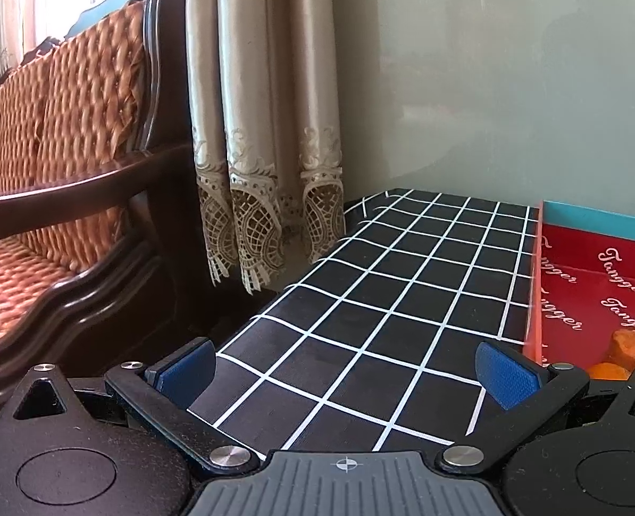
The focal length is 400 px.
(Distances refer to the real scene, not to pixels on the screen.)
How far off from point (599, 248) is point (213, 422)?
12.83 inches

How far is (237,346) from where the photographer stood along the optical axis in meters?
0.248

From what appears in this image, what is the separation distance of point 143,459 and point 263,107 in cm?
48.9

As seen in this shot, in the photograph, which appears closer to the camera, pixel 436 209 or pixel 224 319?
pixel 436 209

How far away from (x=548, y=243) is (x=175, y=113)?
1.838 feet

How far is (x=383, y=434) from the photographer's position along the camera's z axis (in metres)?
0.181

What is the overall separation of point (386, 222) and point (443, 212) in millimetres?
77

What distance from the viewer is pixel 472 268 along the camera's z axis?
321mm

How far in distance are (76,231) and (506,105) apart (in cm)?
79.4

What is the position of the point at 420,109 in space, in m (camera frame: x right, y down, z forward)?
(0.143, -0.209, 0.518)

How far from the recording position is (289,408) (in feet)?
0.662

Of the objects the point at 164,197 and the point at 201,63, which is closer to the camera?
the point at 201,63

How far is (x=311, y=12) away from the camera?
455mm

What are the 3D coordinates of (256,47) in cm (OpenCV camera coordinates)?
(-8.1, -26.6, 45.2)

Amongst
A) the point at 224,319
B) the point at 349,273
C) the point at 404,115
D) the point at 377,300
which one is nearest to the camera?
the point at 377,300

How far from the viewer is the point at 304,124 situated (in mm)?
528

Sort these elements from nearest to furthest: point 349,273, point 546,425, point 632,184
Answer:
point 546,425
point 349,273
point 632,184

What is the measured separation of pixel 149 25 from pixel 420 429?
2.189ft

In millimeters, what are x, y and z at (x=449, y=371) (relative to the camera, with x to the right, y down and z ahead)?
(76, 67, 216)

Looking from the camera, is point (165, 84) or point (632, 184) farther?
point (165, 84)

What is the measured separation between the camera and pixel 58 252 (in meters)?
0.789

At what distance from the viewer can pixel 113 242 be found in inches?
24.26

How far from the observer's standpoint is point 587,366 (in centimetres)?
19.6
